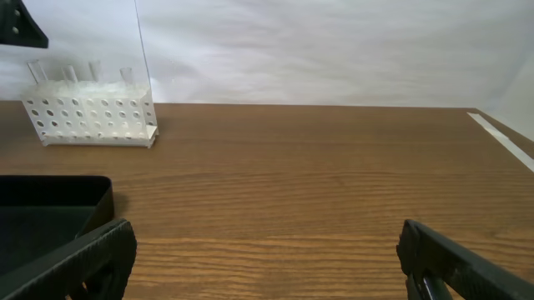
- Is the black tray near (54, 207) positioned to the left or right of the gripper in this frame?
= left
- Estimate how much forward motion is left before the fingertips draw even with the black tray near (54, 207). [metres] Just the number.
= 0.151
